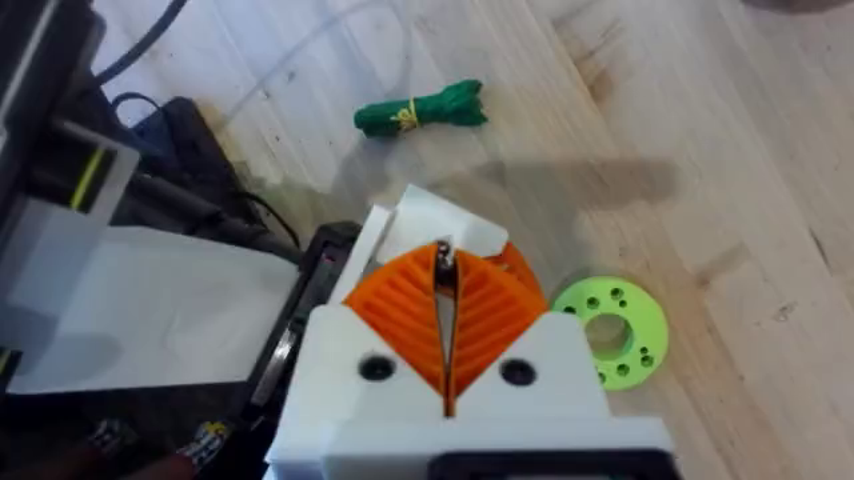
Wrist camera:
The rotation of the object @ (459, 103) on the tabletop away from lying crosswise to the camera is 10°.
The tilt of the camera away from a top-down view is 12°.
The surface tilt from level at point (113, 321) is 66°.
